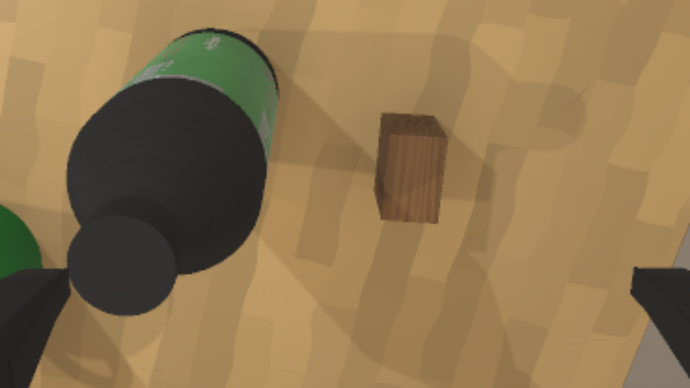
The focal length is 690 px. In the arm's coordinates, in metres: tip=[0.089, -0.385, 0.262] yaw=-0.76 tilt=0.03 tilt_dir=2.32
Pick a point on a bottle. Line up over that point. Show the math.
Bottle: at (170, 170)
Spot straight below the gripper: (320, 34)
Error right in the image ≈ -0.048 m
Error up in the image ≈ -0.015 m
Image right, in the arm's axes = (cos(yaw), sin(yaw)) = (cos(-0.76), sin(-0.76)) = (0.725, -0.689)
Image up, in the arm's axes = (-sin(yaw), cos(yaw)) = (0.689, 0.725)
Move = error right × image right + error up × image up = -0.048 × (0.725, -0.689) + (-0.015) × (0.689, 0.725) = (-0.045, 0.022) m
Goal = tip + move = (0.089, -0.385) + (-0.045, 0.022) = (0.044, -0.363) m
Distance to move = √((-0.045)² + 0.022²) = 0.050 m
Lined up to begin with (within 0.02 m)? 0.050 ≥ 0.02, so no
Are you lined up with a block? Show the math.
Block: at (409, 168)
Spot straight below the gripper: (320, 34)
Error right in the image ≈ 0.042 m
Error up in the image ≈ -0.059 m
Image right, in the arm's axes = (cos(yaw), sin(yaw)) = (cos(-0.76), sin(-0.76)) = (0.725, -0.689)
Image up, in the arm's axes = (-sin(yaw), cos(yaw)) = (0.689, 0.725)
Move = error right × image right + error up × image up = 0.042 × (0.725, -0.689) + (-0.059) × (0.689, 0.725) = (-0.010, -0.072) m
Goal = tip + move = (0.089, -0.385) + (-0.010, -0.072) = (0.079, -0.457) m
Distance to move = √((-0.010)² + (-0.072)²) = 0.073 m
Lined up (within 0.02 m)? 0.073 ≥ 0.02, so no
